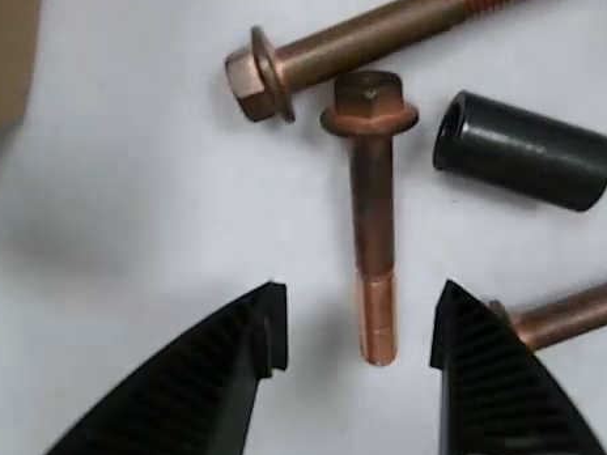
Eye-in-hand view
> Of the spot at (42,262) and the sleeve at (525,149), is the latter farther from the camera? Answer in JSON.
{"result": false}
> If you stretched a string from the spot at (334,67) straight to the sleeve at (525,149), how long would it be? In millimetres, please. Answer in JSON.
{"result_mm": 43}
> Along the viewing direction, how far away is the spot at (209,345)? In millimetres, please. Answer in JSON.
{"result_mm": 111}
> Along the viewing direction, how far away is the spot at (334,67)? In millimetres, please. Answer in JSON.
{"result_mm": 123}
> Check which of the spot at (32,405) and the spot at (317,101) is farther from the camera. Answer in JSON.
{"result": "spot at (32,405)"}
> Depth estimate for the spot at (264,260), please. In millimetres, please. Answer in JSON.
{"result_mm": 153}
> Say the depth of the spot at (15,259). In millimetres, please. Answer in JSON.
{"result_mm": 158}
> Find the real distance, not the image one, between the spot at (209,345) and the spot at (264,260). In millimetres, please. Answer in JSON.
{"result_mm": 44}
